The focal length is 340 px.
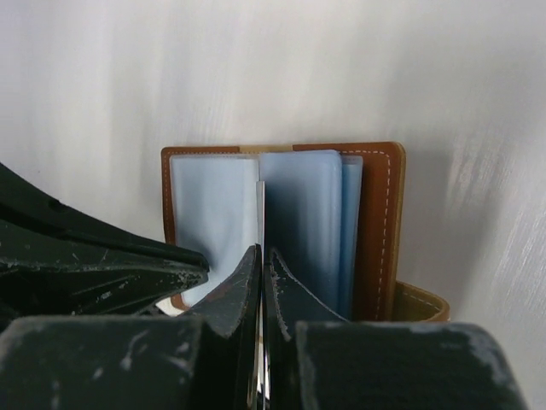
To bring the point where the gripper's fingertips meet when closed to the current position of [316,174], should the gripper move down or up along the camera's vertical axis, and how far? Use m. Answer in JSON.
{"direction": "up", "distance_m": 0.032}

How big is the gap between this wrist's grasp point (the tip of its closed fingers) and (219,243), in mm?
44

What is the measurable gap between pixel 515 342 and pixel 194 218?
0.158 meters

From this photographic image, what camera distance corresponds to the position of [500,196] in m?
0.109

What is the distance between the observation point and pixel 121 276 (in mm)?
165

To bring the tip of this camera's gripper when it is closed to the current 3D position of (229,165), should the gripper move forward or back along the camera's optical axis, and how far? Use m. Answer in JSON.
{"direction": "forward", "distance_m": 0.026}

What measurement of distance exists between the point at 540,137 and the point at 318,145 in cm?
7.5

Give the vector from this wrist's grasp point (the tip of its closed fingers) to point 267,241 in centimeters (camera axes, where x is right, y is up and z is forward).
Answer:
(0.1, 0.6, -0.4)

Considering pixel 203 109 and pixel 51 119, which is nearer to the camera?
pixel 203 109

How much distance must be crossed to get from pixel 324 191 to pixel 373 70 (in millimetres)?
53

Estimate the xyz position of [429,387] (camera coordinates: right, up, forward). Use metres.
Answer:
(0.014, -0.016, 0.030)

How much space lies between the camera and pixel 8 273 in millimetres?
137

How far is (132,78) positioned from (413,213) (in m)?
0.209

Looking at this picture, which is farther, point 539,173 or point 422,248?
point 422,248

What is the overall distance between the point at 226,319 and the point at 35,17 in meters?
0.406

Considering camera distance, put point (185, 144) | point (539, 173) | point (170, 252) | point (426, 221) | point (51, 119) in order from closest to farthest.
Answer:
point (539, 173), point (426, 221), point (170, 252), point (185, 144), point (51, 119)

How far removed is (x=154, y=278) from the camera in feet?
0.568

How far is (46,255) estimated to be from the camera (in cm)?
14.1

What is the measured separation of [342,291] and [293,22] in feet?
0.393

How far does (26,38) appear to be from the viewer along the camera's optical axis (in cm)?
35.1

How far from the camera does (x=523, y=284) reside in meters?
0.107

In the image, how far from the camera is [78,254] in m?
0.151

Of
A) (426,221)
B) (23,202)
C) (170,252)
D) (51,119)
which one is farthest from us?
(51,119)

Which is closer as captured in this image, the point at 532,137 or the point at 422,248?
the point at 532,137

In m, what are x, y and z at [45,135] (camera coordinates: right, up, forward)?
(-0.233, 0.074, 0.339)

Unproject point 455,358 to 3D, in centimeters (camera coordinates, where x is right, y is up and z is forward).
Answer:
(1.7, -1.4, 3.2)

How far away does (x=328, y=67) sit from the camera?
14.2cm
